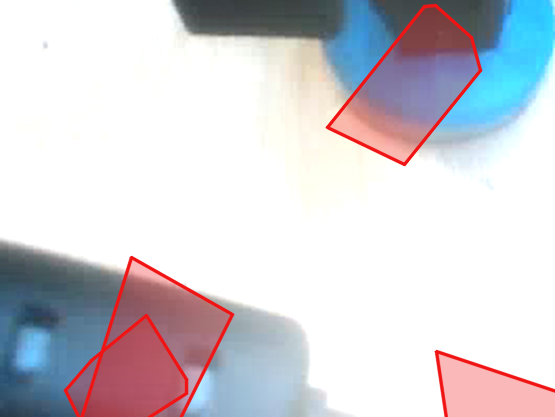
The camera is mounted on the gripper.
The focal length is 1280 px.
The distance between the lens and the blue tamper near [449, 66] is 25.6 centimetres.
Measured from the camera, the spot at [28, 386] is 8.2 centimetres away.
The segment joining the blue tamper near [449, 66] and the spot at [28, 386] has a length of 18.6 centimetres.
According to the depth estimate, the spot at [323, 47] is 26.6 centimetres from the camera.
